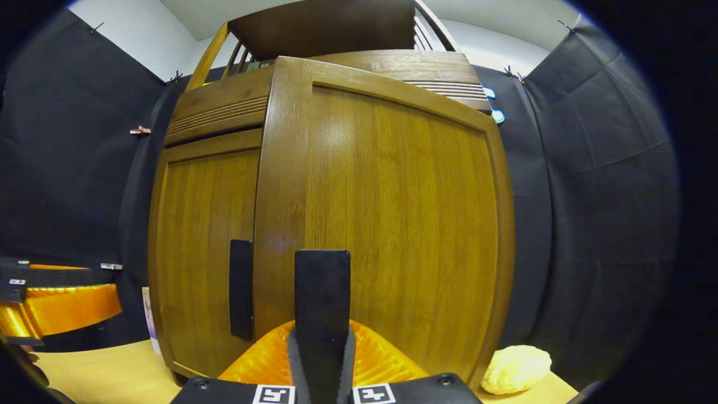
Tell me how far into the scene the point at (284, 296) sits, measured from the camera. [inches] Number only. 5.6
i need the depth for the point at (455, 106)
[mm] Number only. 235
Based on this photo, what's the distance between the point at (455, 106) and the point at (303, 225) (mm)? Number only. 215
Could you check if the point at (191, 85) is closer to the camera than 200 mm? no
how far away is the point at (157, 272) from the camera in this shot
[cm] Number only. 29.2
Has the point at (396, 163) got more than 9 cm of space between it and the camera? yes
